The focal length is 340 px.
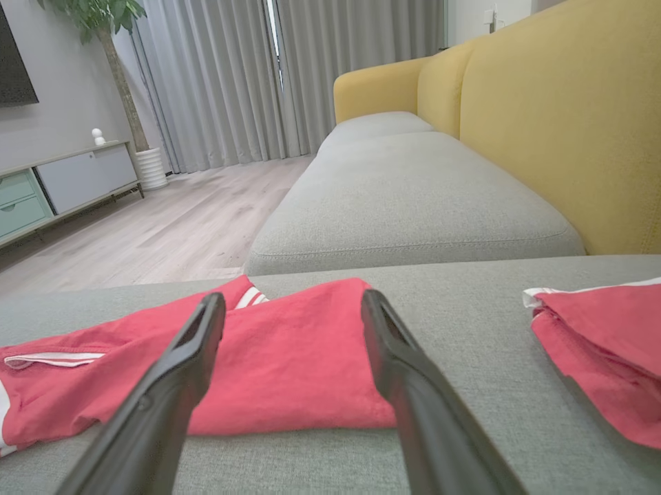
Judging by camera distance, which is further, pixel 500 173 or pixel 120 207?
pixel 120 207

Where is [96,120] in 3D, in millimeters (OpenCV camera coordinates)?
(-2013, -1108, 2773)

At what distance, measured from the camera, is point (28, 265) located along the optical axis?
1683 millimetres

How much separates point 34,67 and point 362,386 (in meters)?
3.274

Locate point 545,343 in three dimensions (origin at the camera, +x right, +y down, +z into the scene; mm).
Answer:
(140, 63, 233)

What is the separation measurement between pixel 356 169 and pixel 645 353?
80.8cm

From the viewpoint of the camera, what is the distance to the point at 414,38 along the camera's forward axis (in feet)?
10.459

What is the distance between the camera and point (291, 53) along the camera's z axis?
330.0 cm

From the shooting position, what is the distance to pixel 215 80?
342.8cm

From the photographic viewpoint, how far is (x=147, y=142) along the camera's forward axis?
3.324 m

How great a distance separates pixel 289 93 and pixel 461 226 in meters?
3.281

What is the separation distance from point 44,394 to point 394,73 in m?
2.726

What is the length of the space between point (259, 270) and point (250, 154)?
3349 millimetres

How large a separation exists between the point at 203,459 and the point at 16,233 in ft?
7.584

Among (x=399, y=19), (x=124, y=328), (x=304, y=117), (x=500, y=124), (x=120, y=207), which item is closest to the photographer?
(x=124, y=328)

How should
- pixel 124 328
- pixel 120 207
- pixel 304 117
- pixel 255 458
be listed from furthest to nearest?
1. pixel 304 117
2. pixel 120 207
3. pixel 124 328
4. pixel 255 458

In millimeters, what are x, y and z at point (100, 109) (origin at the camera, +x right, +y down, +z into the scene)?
(-2008, -1218, 2818)

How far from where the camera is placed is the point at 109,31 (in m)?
2.736

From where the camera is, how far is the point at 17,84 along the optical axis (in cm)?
202.6

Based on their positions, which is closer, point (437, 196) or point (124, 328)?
point (124, 328)

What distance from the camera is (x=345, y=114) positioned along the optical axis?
107.24 inches

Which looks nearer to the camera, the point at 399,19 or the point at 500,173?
the point at 500,173

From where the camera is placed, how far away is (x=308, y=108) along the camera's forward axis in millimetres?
3480
